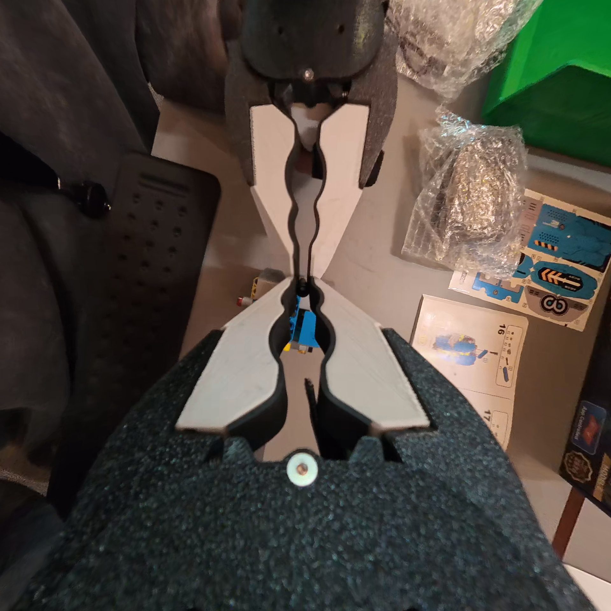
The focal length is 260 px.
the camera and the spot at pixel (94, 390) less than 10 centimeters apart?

no

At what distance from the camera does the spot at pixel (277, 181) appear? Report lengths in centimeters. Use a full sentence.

From the viewpoint of this photo, the spot at pixel (277, 181) is 14.3 centimeters away.

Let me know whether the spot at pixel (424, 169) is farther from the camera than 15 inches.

no

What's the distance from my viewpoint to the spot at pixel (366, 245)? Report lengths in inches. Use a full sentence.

From the lens, the spot at pixel (366, 245) is about 11.4 inches away.

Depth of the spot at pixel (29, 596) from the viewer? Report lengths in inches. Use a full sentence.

In this image, the depth of the spot at pixel (29, 596) is roughly 1.6 inches.

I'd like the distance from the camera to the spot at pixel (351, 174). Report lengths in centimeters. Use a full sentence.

Relative to the camera, the spot at pixel (351, 174) sits at a depth of 13.8 centimeters.

